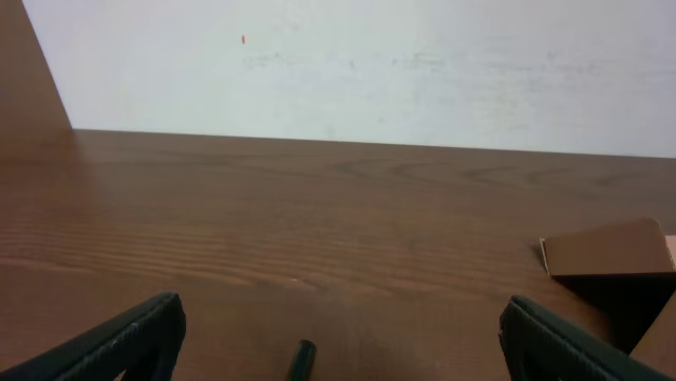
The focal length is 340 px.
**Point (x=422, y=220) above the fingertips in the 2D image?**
Yes.

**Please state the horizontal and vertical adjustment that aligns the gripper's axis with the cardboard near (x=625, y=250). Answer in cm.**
21.3 cm right, 7.9 cm down.

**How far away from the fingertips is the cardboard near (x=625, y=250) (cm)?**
26.7 cm.

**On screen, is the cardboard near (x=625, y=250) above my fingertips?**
Yes.

